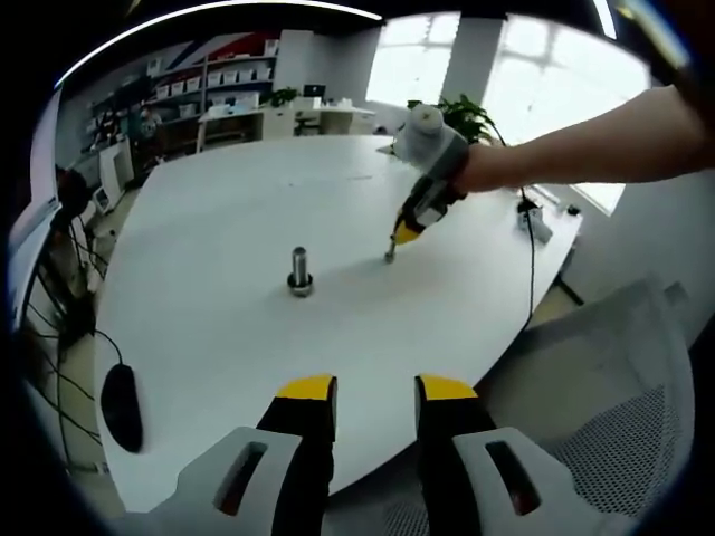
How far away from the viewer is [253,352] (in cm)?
23.6

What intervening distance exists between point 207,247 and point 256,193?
0.711ft

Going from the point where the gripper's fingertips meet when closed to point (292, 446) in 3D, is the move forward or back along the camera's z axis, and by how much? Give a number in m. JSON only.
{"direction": "back", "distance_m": 0.071}

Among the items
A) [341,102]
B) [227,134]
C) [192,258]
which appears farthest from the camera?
[227,134]

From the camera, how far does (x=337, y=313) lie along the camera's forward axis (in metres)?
0.301

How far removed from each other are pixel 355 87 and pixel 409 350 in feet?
16.002

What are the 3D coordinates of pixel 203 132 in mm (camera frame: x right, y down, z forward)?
(-3259, -2715, 3074)

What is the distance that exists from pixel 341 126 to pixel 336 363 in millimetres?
3569

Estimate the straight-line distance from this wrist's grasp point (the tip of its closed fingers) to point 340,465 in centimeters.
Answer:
14.1

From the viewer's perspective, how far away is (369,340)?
0.920ft

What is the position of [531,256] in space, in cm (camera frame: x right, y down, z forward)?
(42.2, -4.5, 52.9)

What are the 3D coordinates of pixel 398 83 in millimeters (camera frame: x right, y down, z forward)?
(398, -2986, 2825)

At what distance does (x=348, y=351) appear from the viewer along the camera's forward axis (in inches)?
10.41

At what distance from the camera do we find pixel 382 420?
210mm

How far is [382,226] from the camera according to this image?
477 millimetres

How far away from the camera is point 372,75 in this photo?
3.123 m

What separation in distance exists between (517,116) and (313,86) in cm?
288.4

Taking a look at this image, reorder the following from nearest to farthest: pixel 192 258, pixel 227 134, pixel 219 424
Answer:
pixel 219 424 → pixel 192 258 → pixel 227 134

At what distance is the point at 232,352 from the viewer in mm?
228

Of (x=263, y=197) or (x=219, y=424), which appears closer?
(x=219, y=424)

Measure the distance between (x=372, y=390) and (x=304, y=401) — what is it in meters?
0.172

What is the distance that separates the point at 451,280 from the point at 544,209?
1.006 meters

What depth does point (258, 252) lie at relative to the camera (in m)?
0.354

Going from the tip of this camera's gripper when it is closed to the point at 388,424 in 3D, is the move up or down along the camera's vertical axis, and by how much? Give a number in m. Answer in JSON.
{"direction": "down", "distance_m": 0.105}

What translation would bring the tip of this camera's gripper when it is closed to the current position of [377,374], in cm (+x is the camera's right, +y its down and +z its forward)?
(0.7, 6.3, 12.4)

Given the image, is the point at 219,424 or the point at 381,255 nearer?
the point at 219,424

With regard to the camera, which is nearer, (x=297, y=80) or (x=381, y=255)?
(x=381, y=255)
